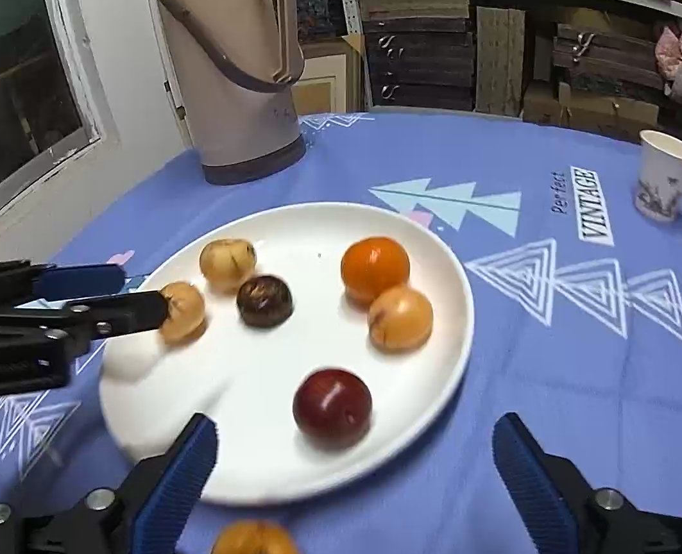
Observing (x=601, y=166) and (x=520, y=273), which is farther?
(x=601, y=166)

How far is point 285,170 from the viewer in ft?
1.720

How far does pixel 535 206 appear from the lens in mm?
363

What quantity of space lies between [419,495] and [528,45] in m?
1.467

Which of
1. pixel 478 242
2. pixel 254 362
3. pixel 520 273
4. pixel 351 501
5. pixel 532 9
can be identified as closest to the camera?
pixel 351 501

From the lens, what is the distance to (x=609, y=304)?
24.9 cm

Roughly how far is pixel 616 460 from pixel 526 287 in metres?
0.149

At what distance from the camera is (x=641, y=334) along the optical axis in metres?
0.221

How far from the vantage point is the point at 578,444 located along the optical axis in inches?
6.90

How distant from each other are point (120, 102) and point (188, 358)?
140.8 cm

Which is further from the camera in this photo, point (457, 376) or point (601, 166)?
point (601, 166)

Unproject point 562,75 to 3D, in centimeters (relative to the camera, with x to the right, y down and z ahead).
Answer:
(71.9, -69.2, 103.7)

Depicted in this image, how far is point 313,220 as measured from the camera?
34.5 cm

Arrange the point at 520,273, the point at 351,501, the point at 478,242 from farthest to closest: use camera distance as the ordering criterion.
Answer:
the point at 478,242 > the point at 520,273 > the point at 351,501

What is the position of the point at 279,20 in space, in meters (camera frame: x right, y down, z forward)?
(-0.078, -0.320, 0.411)

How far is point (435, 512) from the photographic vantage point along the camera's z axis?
0.545ft

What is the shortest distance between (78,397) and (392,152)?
0.455m

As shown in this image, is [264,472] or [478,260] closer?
[264,472]

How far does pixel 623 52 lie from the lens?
0.841m

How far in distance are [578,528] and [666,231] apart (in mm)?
395

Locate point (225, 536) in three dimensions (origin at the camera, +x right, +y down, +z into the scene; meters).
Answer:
(-0.053, 0.114, 0.142)

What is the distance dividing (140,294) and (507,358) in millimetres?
215

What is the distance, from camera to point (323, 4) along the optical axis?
1.247 meters
